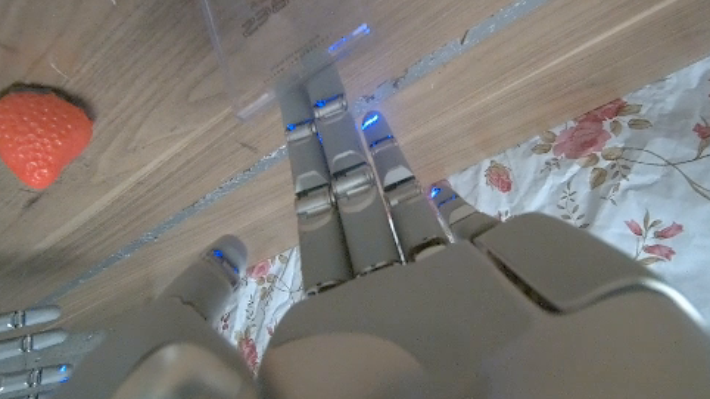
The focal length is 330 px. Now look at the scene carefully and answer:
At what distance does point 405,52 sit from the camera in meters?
0.236

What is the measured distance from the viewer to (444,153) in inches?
16.50

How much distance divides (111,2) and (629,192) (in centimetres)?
48.1

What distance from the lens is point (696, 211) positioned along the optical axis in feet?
1.077

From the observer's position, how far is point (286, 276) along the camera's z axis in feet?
2.080

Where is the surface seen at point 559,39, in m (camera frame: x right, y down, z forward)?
(0.172, -0.124, 0.266)

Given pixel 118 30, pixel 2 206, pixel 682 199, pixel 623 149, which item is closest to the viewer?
pixel 118 30

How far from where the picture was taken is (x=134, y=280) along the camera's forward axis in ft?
1.790

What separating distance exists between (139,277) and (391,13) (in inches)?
21.50

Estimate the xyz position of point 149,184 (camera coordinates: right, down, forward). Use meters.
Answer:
(-0.188, -0.013, 0.310)

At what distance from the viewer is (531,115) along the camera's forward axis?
38.1cm

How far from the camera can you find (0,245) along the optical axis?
0.338 m

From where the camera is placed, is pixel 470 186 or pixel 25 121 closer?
pixel 25 121

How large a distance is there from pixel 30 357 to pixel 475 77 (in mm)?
485

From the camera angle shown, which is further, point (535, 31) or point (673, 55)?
point (673, 55)

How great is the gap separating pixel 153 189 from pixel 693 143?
0.564 m

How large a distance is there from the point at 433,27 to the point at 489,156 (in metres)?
0.287

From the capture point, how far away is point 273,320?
633 millimetres

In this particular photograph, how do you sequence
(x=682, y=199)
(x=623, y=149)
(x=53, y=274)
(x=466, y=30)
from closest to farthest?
1. (x=466, y=30)
2. (x=682, y=199)
3. (x=623, y=149)
4. (x=53, y=274)

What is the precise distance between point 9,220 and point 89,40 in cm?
23.0

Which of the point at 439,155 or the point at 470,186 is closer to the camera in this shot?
the point at 439,155

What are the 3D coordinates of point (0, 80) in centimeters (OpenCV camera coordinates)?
(-18.8, -5.9, 18.1)

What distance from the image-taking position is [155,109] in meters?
0.228
